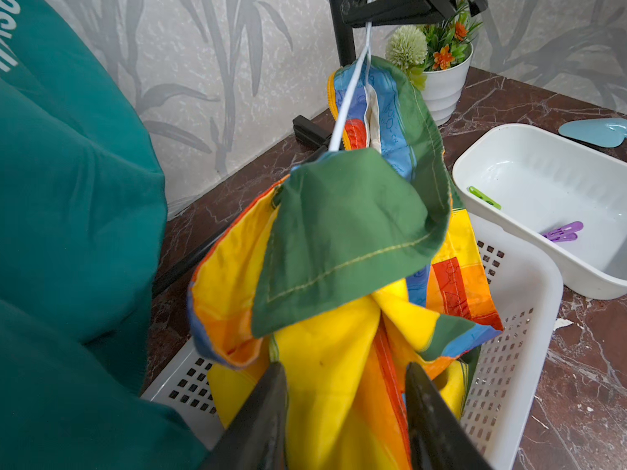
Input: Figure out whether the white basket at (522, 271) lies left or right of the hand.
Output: right
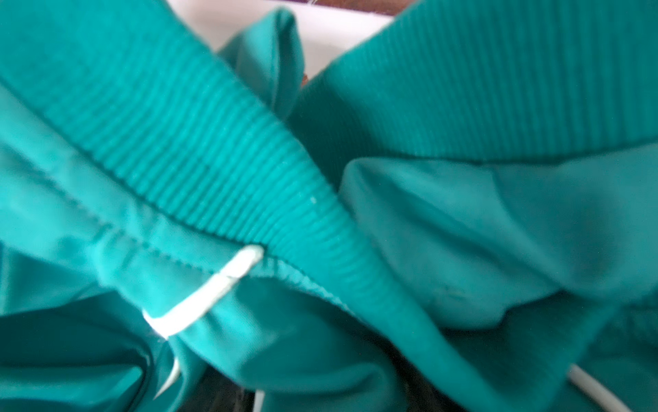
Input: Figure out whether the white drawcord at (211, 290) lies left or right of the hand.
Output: left
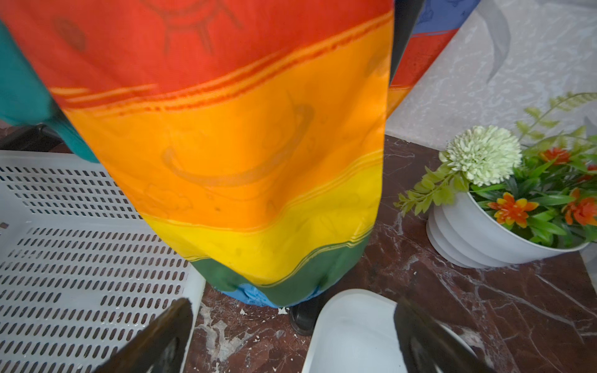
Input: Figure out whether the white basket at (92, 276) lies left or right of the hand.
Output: left
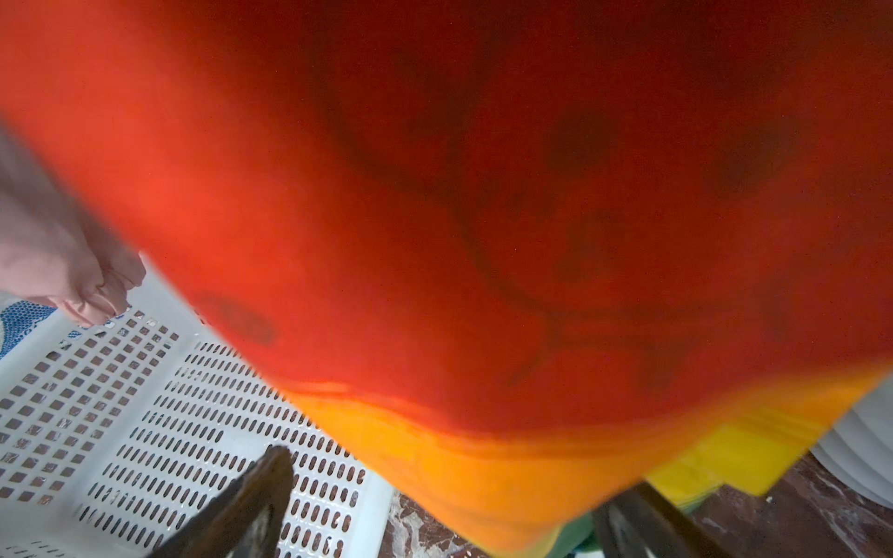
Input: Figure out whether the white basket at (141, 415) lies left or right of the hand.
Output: left
